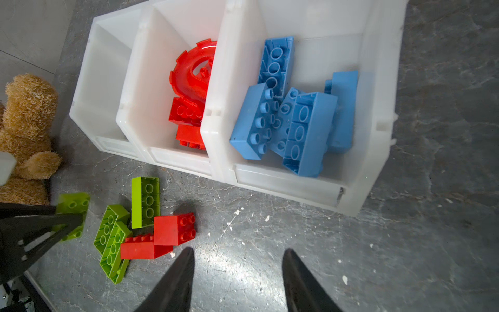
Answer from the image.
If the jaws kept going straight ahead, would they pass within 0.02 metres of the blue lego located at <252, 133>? no
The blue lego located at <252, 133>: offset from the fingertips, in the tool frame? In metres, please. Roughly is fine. right 0.01 metres / up 0.04 metres / forward 0.08 metres
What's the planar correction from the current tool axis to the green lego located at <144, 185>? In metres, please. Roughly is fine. left 0.14 metres / down 0.06 metres
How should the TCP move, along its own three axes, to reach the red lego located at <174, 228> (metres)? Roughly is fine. left 0.08 metres / down 0.07 metres / forward 0.08 metres
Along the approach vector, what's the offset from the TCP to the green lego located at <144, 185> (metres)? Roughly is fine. approximately 0.14 metres
